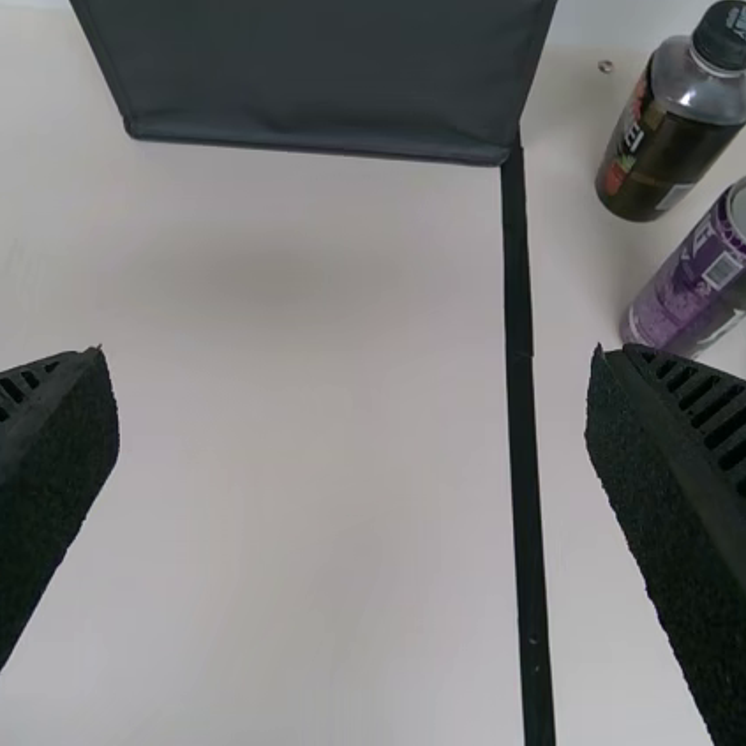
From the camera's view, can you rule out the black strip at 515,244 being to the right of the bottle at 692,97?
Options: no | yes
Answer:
yes
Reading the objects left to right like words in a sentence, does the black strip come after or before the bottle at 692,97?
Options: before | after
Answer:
before
